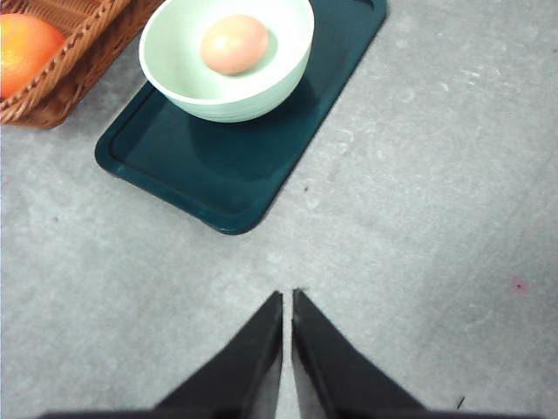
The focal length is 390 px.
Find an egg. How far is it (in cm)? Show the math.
Pixel: (235, 43)
Edges: (202, 59), (265, 28)
Span in pixels = √((265 − 202)² + (59 − 28)²) = 70 px
Actual span ≈ 5.9 cm
Depth = focal length × actual span ÷ span in pixels = 390 × 5.9 ÷ 70 = 32.9 cm
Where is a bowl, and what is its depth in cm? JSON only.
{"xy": [183, 70], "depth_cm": 33.4}
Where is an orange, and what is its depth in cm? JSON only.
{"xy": [30, 39], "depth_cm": 32.5}
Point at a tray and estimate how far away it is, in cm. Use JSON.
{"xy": [221, 172], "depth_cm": 31.7}
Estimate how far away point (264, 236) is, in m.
0.29
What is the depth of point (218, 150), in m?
0.33
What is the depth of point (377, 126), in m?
0.32
